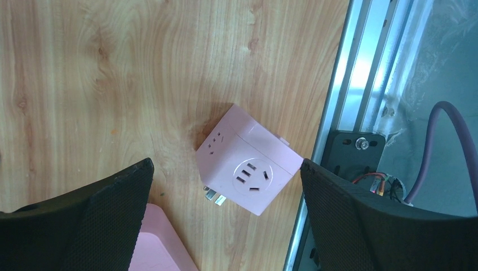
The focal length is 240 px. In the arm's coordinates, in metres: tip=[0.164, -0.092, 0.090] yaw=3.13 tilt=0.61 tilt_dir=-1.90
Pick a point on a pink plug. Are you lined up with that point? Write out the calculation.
Pink plug: pixel (249, 164)
Going straight down, the gripper lands at: (220, 149)
Error right in the image ≈ 0.020 m
Error up in the image ≈ -0.010 m
Image right, in the arm's axes = (cos(yaw), sin(yaw)) = (cos(3.13), sin(3.13)) = (-1.000, 0.012)
Image up, in the arm's axes = (-sin(yaw), cos(yaw)) = (-0.012, -1.000)
Move = error right × image right + error up × image up = 0.020 × (-1.000, 0.012) + (-0.010) × (-0.012, -1.000) = (-0.020, 0.010) m
Target = tip + move = (0.164, -0.092) + (-0.020, 0.010) = (0.144, -0.082) m
Distance to move = √((-0.020)² + 0.010²) = 0.022 m
Lined up (within 0.02 m)? 0.022 ≥ 0.02, so no
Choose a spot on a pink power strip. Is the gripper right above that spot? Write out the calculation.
Pink power strip: pixel (160, 254)
Going straight down, the gripper lands at: (220, 149)
Error right in the image ≈ -0.050 m
Error up in the image ≈ -0.088 m
Image right, in the arm's axes = (cos(yaw), sin(yaw)) = (cos(3.13), sin(3.13)) = (-1.000, 0.012)
Image up, in the arm's axes = (-sin(yaw), cos(yaw)) = (-0.012, -1.000)
Move = error right × image right + error up × image up = -0.050 × (-1.000, 0.012) + (-0.088) × (-0.012, -1.000) = (0.051, 0.087) m
Target = tip + move = (0.164, -0.092) + (0.051, 0.087) = (0.215, -0.005) m
Distance to move = √(0.051² + 0.087²) = 0.101 m
Lined up (within 0.02 m)? 0.101 ≥ 0.02, so no
